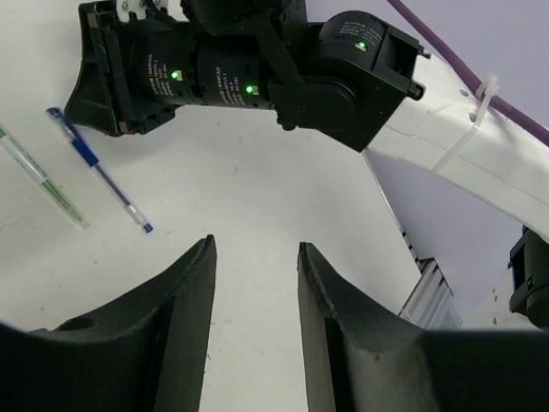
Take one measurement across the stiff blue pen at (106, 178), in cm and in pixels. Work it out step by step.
Actual size ≈ 15.0 cm
Endpoints: (51, 108), (149, 232)
Size in the image = √((149 - 51)² + (232 - 108)²) = 158 px
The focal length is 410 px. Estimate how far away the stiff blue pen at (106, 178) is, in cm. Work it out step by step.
Depth = focal length × actual size / size in the image = 410 × 15.0 / 158 = 38.9 cm
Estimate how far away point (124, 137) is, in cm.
43.3
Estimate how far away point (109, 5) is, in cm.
29.6
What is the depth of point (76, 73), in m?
0.42
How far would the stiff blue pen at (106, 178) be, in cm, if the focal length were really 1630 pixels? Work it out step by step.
Depth = focal length × actual size / size in the image = 1630 × 15.0 / 158 = 154.7 cm
